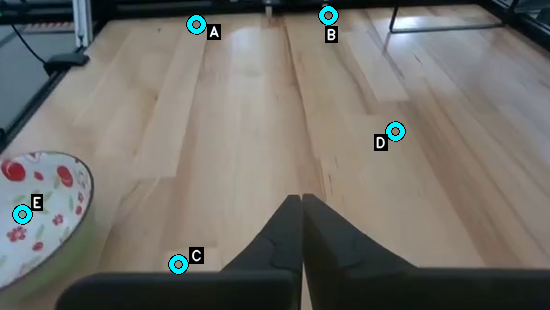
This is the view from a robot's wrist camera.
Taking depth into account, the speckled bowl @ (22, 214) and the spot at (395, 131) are 36cm apart.
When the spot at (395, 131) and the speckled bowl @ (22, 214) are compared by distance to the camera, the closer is the speckled bowl @ (22, 214).
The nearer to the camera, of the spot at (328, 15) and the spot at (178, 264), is the spot at (178, 264).
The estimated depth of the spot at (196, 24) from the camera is 55cm.
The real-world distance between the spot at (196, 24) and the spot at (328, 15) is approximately 24cm.
